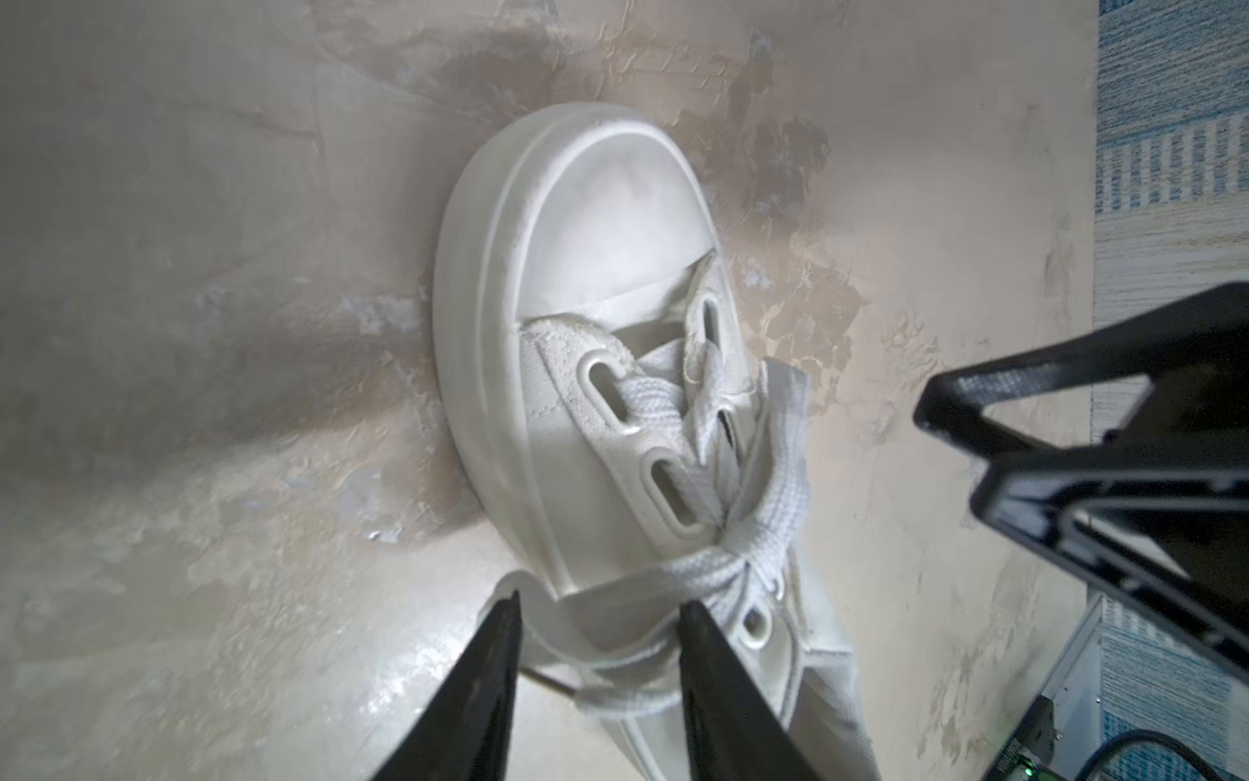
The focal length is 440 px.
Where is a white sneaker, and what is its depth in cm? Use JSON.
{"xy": [631, 437], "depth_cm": 12.0}
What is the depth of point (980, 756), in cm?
39.5
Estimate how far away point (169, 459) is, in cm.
11.3
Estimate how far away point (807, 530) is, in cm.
24.9
